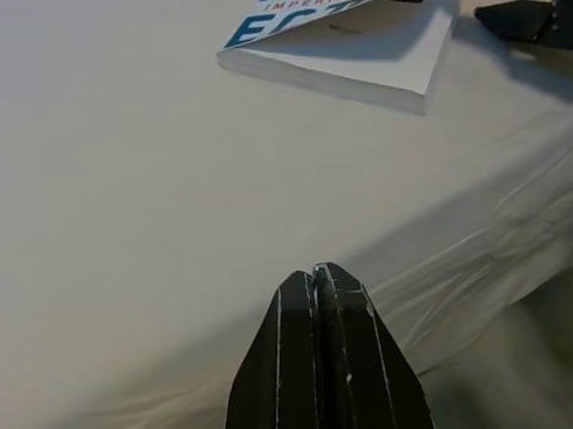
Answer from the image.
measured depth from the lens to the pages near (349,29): 0.340 metres.
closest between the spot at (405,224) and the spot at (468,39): The spot at (405,224).
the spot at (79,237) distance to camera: 0.268 metres.
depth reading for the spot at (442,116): 0.297 metres.
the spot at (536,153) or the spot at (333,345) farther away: The spot at (536,153).
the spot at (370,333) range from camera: 0.076 metres.
